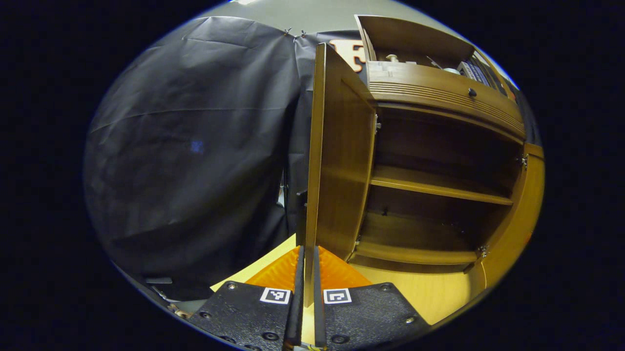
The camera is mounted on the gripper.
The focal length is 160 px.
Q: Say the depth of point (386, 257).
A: 0.402 m, roughly.
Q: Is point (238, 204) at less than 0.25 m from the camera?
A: No.
